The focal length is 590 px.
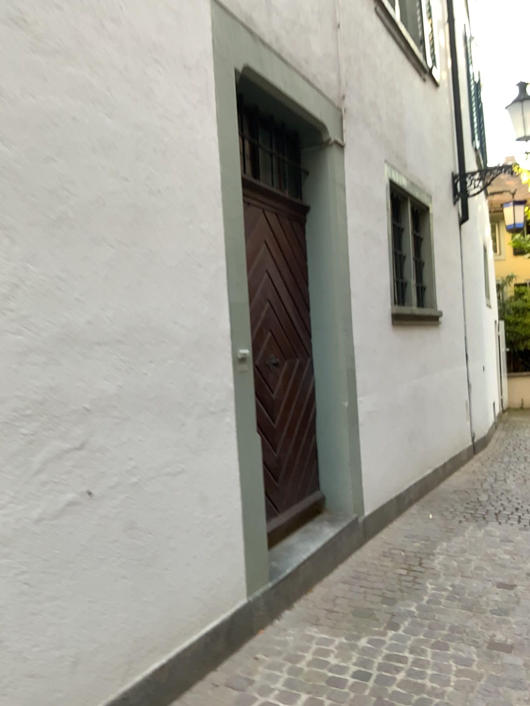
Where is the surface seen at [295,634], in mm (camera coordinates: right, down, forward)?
(152, 1392, 2855)

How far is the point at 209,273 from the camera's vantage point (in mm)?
2820

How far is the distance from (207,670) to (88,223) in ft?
6.27

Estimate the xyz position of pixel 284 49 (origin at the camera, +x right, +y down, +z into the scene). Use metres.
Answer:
(0.13, -1.82, 3.64)

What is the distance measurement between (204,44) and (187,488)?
2065 millimetres

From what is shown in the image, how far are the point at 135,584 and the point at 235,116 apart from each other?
232 cm

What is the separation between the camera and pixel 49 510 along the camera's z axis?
6.27 feet

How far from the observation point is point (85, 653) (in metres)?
2.01

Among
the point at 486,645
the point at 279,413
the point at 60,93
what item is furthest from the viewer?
the point at 279,413

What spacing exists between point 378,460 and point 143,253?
3051 millimetres

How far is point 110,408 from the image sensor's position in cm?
219

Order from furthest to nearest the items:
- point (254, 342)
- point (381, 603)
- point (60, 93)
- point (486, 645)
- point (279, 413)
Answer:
point (279, 413)
point (254, 342)
point (381, 603)
point (486, 645)
point (60, 93)

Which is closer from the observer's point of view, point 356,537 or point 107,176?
point 107,176

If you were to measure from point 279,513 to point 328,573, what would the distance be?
48 cm

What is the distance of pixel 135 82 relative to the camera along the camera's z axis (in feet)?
7.81

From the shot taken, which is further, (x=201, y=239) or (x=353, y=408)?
(x=353, y=408)

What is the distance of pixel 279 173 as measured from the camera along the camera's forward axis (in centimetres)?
402

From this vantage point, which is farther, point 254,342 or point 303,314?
point 303,314

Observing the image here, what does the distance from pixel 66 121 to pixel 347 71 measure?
3308 millimetres

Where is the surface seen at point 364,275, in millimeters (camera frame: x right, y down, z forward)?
(803, -555, 4734)

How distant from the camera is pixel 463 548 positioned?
406 cm

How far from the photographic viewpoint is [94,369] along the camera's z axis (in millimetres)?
2125

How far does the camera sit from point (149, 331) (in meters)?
2.41
